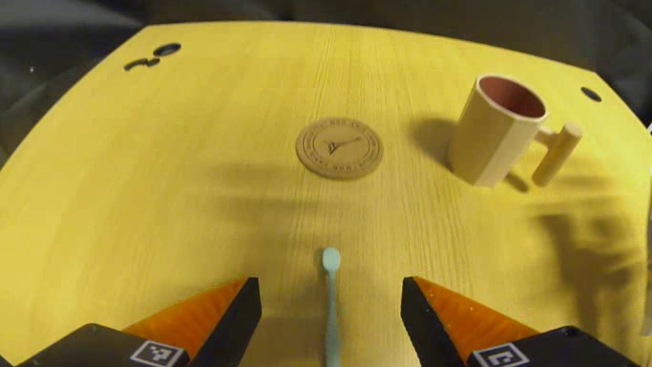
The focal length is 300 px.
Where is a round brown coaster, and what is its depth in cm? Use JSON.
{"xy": [338, 142], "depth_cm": 33.0}
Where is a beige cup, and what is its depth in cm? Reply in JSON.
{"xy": [503, 116], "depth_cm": 23.1}
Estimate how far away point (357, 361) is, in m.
0.168
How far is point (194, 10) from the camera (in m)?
0.491
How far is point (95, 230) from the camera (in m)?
0.213
